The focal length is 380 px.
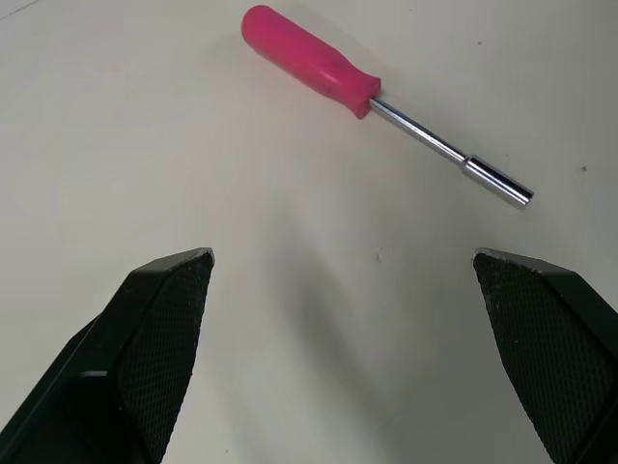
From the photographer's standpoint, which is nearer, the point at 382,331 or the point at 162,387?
the point at 162,387

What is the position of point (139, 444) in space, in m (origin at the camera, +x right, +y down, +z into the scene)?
(-0.028, 0.034, 0.061)

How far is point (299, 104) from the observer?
19.9 centimetres

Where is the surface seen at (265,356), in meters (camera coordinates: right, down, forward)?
(-0.018, 0.050, 0.153)

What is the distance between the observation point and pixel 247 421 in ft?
0.463

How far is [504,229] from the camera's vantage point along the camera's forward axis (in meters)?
0.165

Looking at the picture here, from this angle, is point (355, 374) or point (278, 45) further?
point (278, 45)

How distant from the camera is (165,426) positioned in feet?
0.231

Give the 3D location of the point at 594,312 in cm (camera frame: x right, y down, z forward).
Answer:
(4.8, 1.3, 6.3)

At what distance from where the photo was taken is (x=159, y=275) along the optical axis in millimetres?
72

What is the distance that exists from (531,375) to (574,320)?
1.8cm

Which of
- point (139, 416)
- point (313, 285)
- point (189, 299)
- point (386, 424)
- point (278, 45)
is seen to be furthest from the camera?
point (278, 45)

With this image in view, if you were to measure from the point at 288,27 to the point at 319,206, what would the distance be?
9.8 cm

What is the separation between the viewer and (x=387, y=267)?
164 millimetres

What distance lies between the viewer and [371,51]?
20.9 cm

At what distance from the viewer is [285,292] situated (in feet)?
0.538

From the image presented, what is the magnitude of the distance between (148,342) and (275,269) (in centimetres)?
10.6

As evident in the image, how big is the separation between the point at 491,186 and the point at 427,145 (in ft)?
0.115

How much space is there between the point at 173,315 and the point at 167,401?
0.052ft

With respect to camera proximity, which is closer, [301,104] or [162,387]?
[162,387]

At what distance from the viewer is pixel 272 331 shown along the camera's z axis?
0.516ft

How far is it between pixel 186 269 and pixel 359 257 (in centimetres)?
9.8

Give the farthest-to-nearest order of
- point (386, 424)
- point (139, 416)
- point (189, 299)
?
point (386, 424) > point (189, 299) > point (139, 416)
